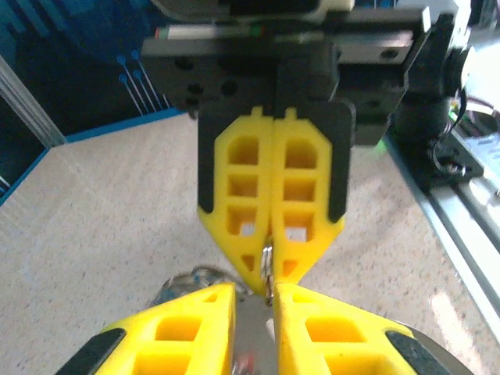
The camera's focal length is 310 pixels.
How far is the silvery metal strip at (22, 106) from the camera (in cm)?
68.7
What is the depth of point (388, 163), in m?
0.391
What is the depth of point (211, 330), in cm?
6.5
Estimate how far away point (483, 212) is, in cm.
30.4
